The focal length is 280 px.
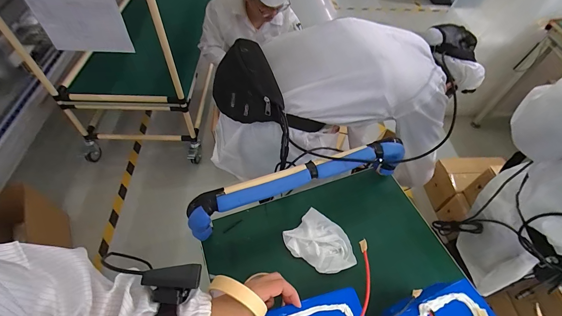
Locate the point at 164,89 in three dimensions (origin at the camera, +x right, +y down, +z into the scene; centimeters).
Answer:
(-50.7, -29.8, 120.8)

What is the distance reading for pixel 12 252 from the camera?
12.11 inches

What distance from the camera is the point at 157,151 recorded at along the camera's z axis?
5.063 feet

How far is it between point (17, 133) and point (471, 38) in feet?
6.100

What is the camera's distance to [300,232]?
1.989ft

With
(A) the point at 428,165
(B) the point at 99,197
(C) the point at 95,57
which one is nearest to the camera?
(A) the point at 428,165

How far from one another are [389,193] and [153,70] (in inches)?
40.50

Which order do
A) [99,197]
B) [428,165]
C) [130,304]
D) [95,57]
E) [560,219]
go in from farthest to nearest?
[99,197], [95,57], [428,165], [560,219], [130,304]

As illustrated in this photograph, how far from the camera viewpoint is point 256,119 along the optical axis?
624 millimetres

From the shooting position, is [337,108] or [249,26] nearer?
[337,108]

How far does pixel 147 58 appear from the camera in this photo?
1.120 m

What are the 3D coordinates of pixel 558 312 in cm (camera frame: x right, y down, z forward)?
(85.8, 47.6, 85.4)

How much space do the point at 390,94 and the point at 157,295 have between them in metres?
0.598

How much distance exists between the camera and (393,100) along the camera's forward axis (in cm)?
65.8

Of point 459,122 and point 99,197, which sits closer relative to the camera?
point 99,197

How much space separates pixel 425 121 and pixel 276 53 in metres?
0.430

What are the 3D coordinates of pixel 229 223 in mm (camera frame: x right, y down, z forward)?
(-116, 148, 622)

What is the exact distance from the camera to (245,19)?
4.100 ft

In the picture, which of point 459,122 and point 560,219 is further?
point 459,122

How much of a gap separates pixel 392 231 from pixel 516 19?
1442mm

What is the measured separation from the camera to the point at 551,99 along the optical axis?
427 mm

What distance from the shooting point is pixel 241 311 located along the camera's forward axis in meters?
0.359

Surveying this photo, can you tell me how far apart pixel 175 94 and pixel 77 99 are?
0.424 metres
